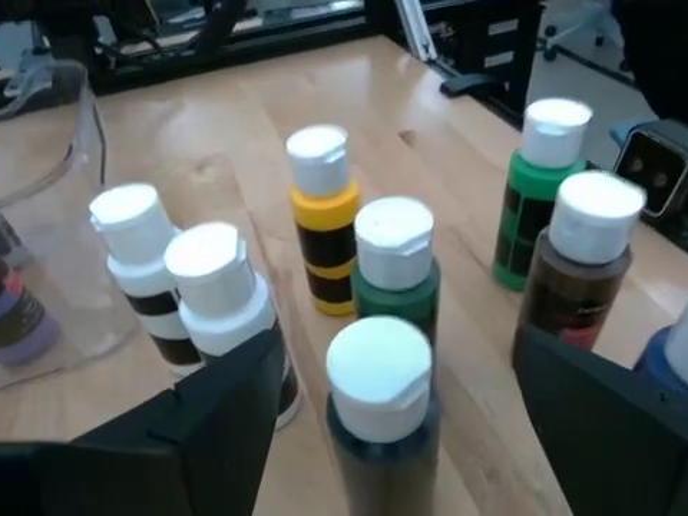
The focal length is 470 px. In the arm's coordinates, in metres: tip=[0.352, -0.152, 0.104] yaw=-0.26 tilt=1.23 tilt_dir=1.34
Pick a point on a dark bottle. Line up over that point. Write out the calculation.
Dark bottle: at (379, 394)
Where the gripper would land: (396, 369)
Error right in the picture ≈ -0.005 m
Error up in the picture ≈ -0.007 m
Picture right, in the arm's axes = (cos(yaw), sin(yaw)) = (cos(-0.26), sin(-0.26)) = (0.966, -0.257)
Picture up, in the arm's axes = (-sin(yaw), cos(yaw)) = (0.257, 0.966)
Move = error right × picture right + error up × picture up = -0.005 × (0.966, -0.257) + (-0.007) × (0.257, 0.966) = (-0.007, -0.005) m
Target = tip + move = (0.352, -0.152) + (-0.007, -0.005) = (0.345, -0.157) m
Distance to move = √((-0.007)² + (-0.005)²) = 0.009 m
Lined up already (within 0.02 m)? 0.009 < 0.02, so yes
